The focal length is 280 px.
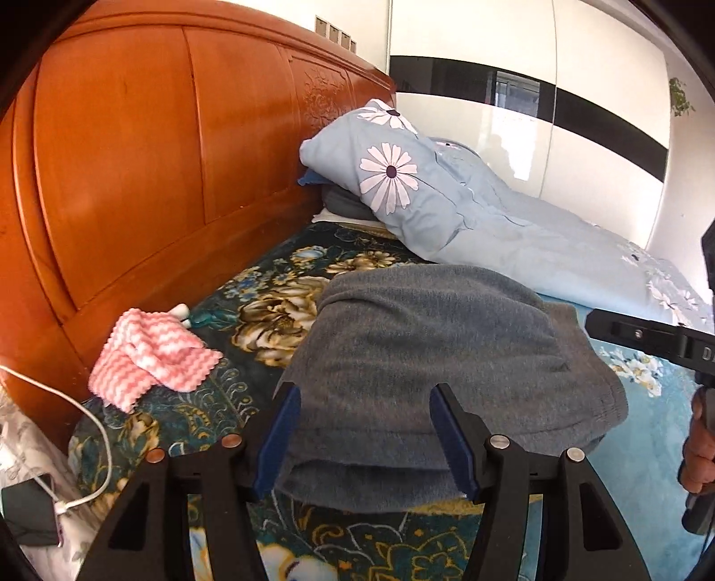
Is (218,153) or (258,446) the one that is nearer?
(258,446)

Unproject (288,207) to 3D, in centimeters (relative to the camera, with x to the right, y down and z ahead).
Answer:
(-17.5, -25.6, 60.0)

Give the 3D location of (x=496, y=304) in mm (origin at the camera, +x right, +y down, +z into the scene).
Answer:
(96, -8, 179)

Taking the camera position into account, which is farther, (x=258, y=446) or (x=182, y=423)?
(x=182, y=423)

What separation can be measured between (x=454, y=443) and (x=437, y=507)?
15.8cm

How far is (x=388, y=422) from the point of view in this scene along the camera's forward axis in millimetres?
134

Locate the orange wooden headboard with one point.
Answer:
[134,170]

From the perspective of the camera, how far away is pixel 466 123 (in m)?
1.281

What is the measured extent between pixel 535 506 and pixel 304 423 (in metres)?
0.261

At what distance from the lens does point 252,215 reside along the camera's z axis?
0.499m

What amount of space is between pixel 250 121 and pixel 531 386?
562 millimetres

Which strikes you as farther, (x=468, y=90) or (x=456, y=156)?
(x=468, y=90)

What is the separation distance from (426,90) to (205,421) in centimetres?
188.0

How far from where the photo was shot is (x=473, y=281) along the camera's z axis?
0.678ft

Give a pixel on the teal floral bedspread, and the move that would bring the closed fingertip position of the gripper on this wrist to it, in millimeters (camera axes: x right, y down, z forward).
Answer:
(276, 313), offset (-133, -39, 287)

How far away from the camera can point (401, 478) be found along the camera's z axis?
0.141 m

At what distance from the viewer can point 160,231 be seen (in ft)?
1.013

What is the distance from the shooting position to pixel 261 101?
1.262 ft

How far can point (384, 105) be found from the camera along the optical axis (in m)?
0.590
